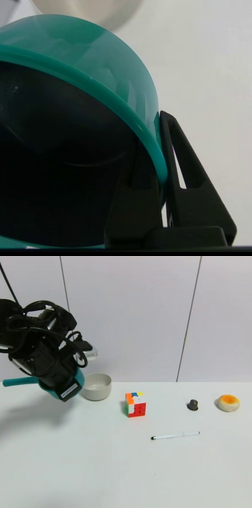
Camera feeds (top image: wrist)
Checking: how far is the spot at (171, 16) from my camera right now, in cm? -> 24.1
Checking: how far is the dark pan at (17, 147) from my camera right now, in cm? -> 16.0
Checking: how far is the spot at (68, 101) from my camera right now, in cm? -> 15.3
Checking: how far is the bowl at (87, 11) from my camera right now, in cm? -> 27.1
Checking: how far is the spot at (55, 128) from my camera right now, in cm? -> 16.3
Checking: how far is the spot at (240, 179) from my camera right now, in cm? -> 25.3
